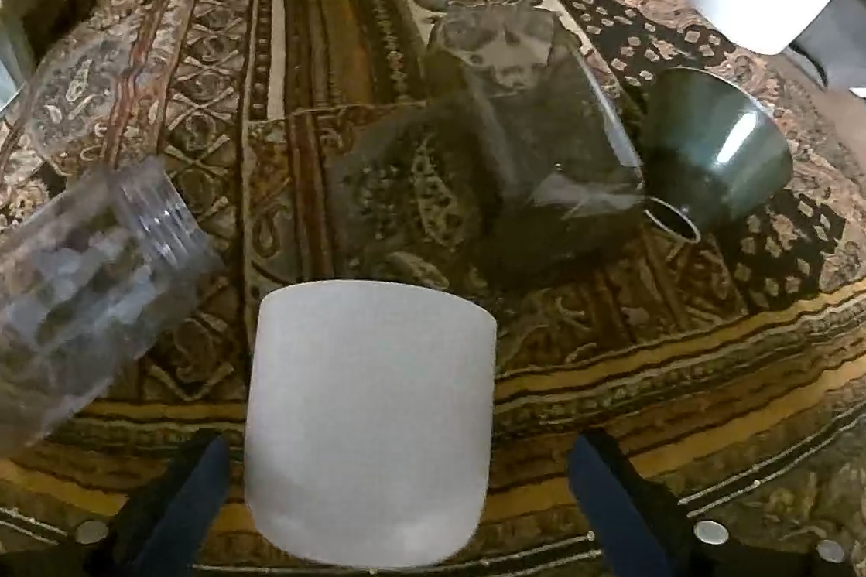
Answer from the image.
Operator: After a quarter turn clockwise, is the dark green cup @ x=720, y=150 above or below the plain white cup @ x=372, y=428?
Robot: below
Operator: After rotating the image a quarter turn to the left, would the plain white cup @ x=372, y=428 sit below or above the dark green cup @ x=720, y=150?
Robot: below
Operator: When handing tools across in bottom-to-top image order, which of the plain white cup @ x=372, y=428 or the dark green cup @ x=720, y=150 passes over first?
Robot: the plain white cup
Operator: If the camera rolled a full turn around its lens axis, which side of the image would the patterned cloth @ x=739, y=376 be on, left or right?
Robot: right
